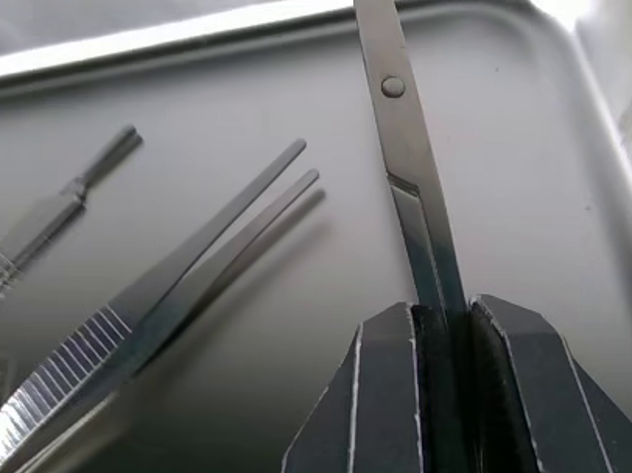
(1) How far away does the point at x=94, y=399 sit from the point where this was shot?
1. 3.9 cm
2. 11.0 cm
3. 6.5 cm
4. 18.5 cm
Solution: 2.
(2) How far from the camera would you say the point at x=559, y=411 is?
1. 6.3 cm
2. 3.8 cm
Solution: 1.
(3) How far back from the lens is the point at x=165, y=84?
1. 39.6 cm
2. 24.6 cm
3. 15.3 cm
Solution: 3.
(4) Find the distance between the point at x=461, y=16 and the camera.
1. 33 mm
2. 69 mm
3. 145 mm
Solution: 3.
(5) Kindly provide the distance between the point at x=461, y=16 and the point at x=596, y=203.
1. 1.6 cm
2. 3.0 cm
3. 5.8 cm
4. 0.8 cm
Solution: 3.
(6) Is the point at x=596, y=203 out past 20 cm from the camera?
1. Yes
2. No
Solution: 2.
